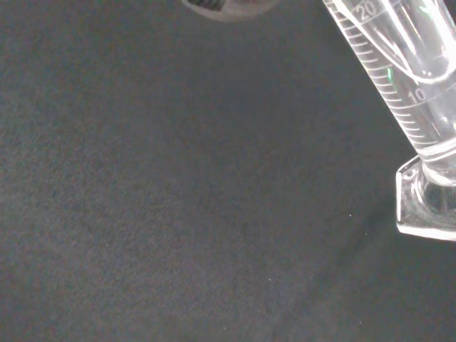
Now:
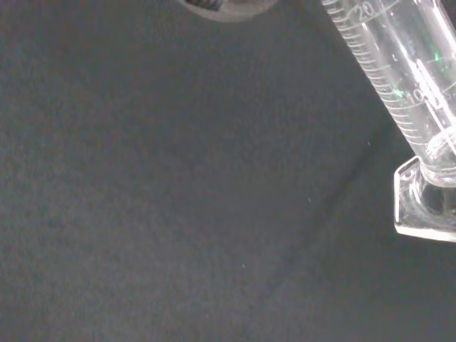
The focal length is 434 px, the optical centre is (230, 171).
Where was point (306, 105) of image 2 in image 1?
[354, 114]
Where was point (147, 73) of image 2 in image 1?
[188, 64]
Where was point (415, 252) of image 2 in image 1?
out of view
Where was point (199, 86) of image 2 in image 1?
[238, 82]
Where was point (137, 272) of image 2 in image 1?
[156, 268]
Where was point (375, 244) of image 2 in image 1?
[425, 280]
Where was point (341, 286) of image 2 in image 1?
[381, 322]
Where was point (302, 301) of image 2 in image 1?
[333, 332]
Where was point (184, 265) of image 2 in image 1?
[206, 268]
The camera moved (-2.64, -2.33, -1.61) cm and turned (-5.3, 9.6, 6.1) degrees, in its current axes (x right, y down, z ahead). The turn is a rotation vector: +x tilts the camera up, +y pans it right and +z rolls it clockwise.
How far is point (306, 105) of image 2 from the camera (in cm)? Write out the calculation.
Same point in image 1: (354, 114)
Lens distortion: small
Corrected for the turn = (354, 114) rotated by (5.3, -9.6, -6.1) degrees = (271, 66)
Disparity in y = 66 - 105 = -39 px
Pixels from centre = 66 - 171 = -105 px
Depth = (focal length * move down - pixels from centre * move ahead) / disparity = (434 * (-2.33) - (-105) * (-1.61)) / (-39) = (-1011.22 - 169.05) / (-39) = -1180.27 / (-39) = 30.3 cm
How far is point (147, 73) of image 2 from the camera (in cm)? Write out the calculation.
Same point in image 1: (188, 64)
Lens distortion: small
Corrected for the turn = (188, 64) rotated by (5.3, -9.6, -6.1) degrees = (96, 25)
Disparity in x = 96 - 147 = -51 px
Pixels from centre = 96 - 230 = -134 px
Depth = (focal length * move right - pixels from centre * move ahead) / disparity = (434 * (-2.64) - (-134) * (-1.61)) / (-51) = (-1145.76 - 215.74) / (-51) = -1361.5 / (-51) = 26.7 cm
